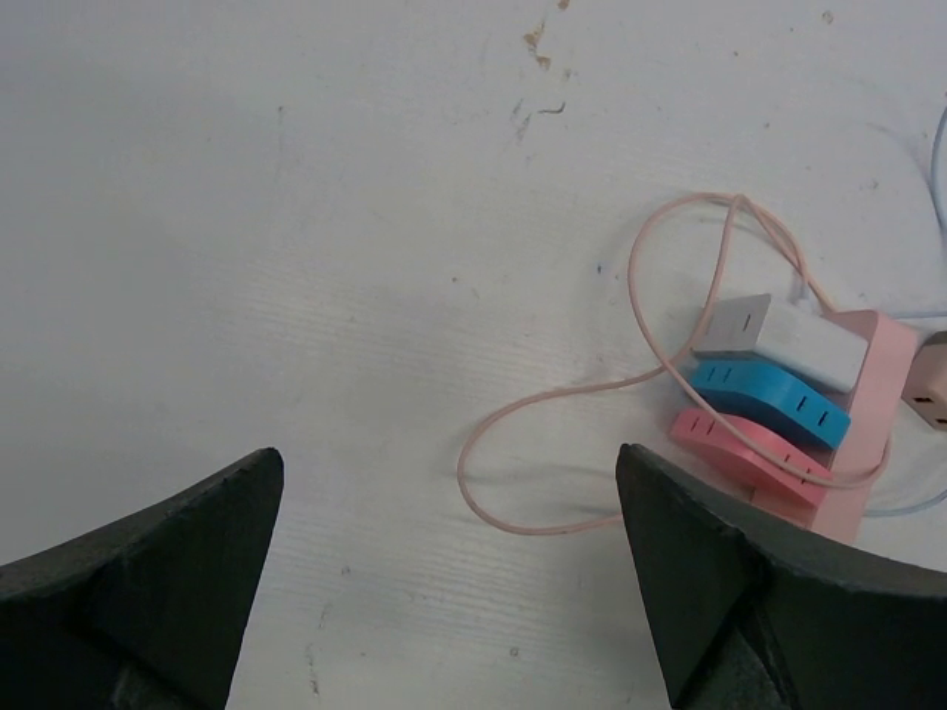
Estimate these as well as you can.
- how far is the white plug in front of gripper along the direction its pointing
[cm] Roughly is fine. Answer in JSON.
- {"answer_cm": 11}
- how far is the pink power strip at 833,514 in front of gripper along the direction its pointing
[cm] Roughly is fine. Answer in JSON.
- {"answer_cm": 4}
- Side offset from my fingertips to the white plug (cm)? Roughly is fine. Answer in JSON. Use signs: + is right.
- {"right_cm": 13}
- In the left-right direction, how far is the pink power strip at 833,514 from the fingers (cm)? Roughly is fine. Answer in JSON. Positive means right.
- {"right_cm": 17}
